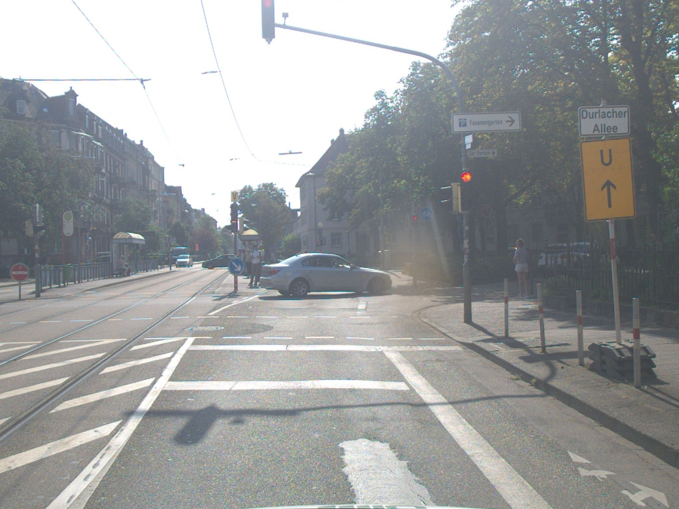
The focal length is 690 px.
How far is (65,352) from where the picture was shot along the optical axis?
10.9 metres

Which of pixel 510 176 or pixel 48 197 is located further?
pixel 48 197

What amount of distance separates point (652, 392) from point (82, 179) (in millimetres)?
56053

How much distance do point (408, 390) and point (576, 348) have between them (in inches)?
133

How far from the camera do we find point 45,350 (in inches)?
444

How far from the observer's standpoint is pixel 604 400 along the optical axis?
24.1ft

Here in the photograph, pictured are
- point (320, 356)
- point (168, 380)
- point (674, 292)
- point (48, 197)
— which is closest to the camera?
point (168, 380)

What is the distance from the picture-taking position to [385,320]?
15485 mm

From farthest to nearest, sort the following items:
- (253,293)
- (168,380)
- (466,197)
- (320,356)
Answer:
1. (466,197)
2. (253,293)
3. (320,356)
4. (168,380)

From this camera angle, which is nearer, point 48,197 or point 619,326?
point 619,326

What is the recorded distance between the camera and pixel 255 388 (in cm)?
783

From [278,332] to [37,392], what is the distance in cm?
586

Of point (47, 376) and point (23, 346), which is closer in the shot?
point (47, 376)

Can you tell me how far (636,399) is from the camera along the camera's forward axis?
693 centimetres

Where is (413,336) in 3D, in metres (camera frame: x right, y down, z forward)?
(1.37, 1.45, 12.75)

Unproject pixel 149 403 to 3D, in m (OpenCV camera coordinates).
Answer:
(-1.92, 1.44, 6.93)

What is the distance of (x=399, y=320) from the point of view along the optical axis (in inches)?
609

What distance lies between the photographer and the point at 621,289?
13953 millimetres

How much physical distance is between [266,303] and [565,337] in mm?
11577

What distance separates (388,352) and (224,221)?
54.5 feet

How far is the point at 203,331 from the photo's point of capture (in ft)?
44.1

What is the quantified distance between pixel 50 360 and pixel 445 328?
753 centimetres

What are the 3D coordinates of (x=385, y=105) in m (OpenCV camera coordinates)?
(2.38, -7.28, 35.08)
